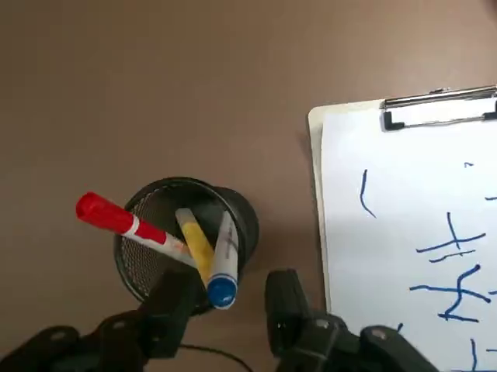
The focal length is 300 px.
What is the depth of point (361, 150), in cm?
26.5
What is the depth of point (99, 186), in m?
0.306
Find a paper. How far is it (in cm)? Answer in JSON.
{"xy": [409, 194], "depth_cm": 25.9}
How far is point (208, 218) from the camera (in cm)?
28.0
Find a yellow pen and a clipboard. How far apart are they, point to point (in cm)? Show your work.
Yellow pen: pixel (200, 249), depth ≈ 21.6 cm
Clipboard: pixel (387, 105), depth ≈ 26.1 cm
Gap in the image plane ≈ 19.4 cm
Depth gap = 26.1 - 21.6 = 4.5 cm
Total distance = √(gap in the image plane² + depth gap²) = √(19.4² + 4.5²) = 19.9 cm
